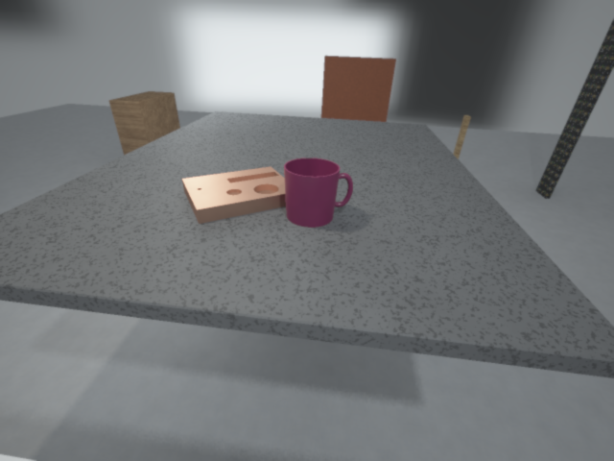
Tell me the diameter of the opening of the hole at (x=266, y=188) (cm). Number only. 5
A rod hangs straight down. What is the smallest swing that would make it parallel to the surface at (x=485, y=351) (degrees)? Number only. 0
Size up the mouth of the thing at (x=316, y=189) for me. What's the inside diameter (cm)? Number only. 9
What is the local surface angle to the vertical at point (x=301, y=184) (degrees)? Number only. 2
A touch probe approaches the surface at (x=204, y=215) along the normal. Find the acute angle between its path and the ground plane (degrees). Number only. 0
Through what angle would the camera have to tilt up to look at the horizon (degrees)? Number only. 31
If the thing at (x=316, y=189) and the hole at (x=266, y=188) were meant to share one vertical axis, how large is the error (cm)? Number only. 10
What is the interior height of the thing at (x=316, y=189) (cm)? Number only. 9
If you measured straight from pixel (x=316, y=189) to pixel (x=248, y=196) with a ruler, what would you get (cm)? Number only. 14
